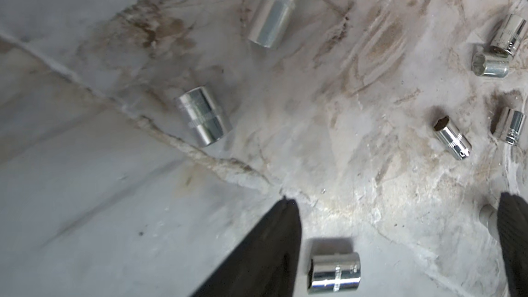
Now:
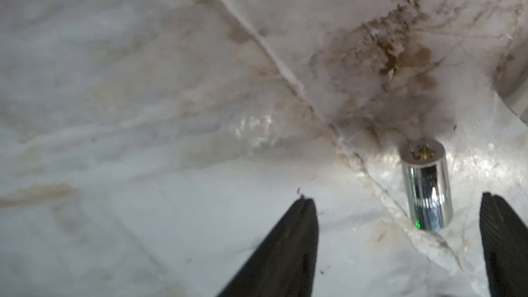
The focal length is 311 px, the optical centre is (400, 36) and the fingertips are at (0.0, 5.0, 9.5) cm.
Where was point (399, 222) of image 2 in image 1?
[201, 162]
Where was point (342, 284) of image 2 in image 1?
[164, 238]
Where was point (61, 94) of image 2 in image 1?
out of view
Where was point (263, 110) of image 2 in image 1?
[41, 103]
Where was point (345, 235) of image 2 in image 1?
[153, 190]
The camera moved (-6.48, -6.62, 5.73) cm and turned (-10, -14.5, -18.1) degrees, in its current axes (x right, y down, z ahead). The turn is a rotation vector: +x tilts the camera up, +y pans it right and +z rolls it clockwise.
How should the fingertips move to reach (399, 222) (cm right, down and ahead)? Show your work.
Same point in image 1: (201, 162)
Lens distortion: small
Without the rotation = (201, 162) rotated by (10, 14.5, 18.1) degrees = (286, 47)
Shift in y = 47 - 222 = -175 px
Pixels from centre = 47 - 36 = 11 px
Depth = (focal length * move down - pixels from centre * move ahead) / shift = (311 * (-6.62) - 11 * 5.73) / (-175) = (-2058.82 - 63.03) / (-175) = -2121.85 / (-175) = 12.1 cm
Right of the camera: about 0.0 cm
Down from the camera: about 6.7 cm
From the fingertips = (right, down, depth) - fingertips = (0.0, 6.7, 12.1) - (0.0, 5.0, 9.5) = (0.0, 1.7, 2.6) cm
Between the fingers? no
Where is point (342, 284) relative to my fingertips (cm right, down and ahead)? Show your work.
Same point in image 1: (164, 238)
Lens distortion: small
Without the rotation = (164, 238) rotated by (10, 14.5, 18.1) degrees = (249, 93)
Shift in y = 93 - 284 = -191 px
Pixels from centre = 93 - 36 = 57 px
Depth = (focal length * move down - pixels from centre * move ahead) / shift = (311 * (-6.62) - 57 * 5.73) / (-191) = (-2058.82 - 326.61) / (-191) = -2385.43 / (-191) = 12.5 cm
Right of the camera: about -2.3 cm
Down from the camera: about 9.3 cm
From the fingertips = (right, down, depth) - fingertips = (-2.3, 9.3, 12.5) - (0.0, 5.0, 9.5) = (-2.3, 4.3, 3.0) cm
Between the fingers? no
